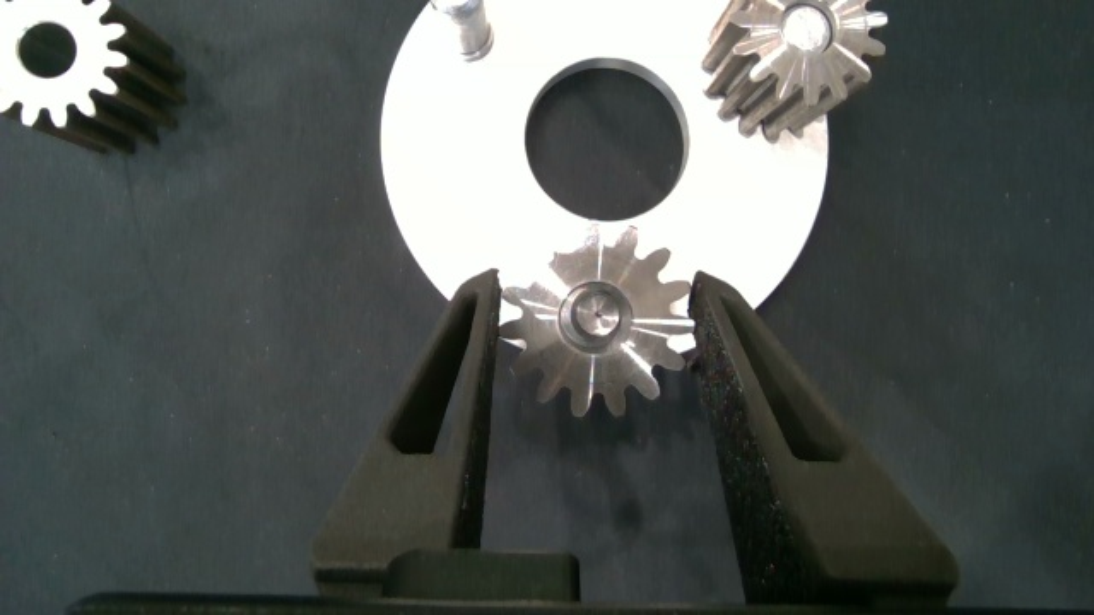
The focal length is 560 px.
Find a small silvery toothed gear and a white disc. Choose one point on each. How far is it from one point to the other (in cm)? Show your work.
Small silvery toothed gear: pixel (599, 325), depth: about 12.0 cm
White disc: pixel (481, 219), depth: about 16.4 cm
Difference across the image: about 4.3 cm
Depth difference = 16.4 - 12.0 = 4.4 cm
Total distance = sqrt(difference across the image^2 + depth difference^2) = sqrt(4.3^2 + 4.4^2) = 6.2 cm
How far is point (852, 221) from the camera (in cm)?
17.5
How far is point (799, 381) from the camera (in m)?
0.090
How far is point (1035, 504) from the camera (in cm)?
17.5
